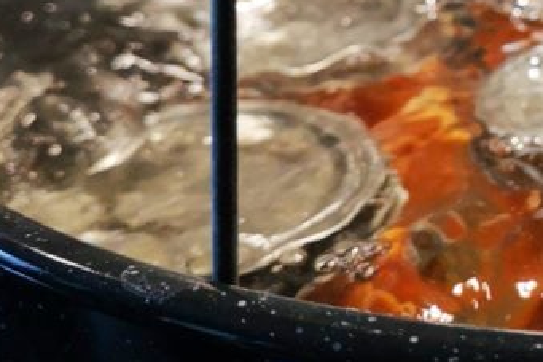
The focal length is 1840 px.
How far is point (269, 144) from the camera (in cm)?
39.5
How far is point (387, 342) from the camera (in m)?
0.298
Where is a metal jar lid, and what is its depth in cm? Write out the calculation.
Position in the image: (274, 188)
Edge pixels: (3, 201), (387, 173)
Span in the image = sqrt((387 - 3)^2 + (201 - 173)^2) = 385 px
True span ≈ 8.0 cm
Distance from the camera = focal length * true span / span in the image = 1840 * 8.0 / 385 = 38.2 cm
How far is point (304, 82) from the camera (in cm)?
43.3
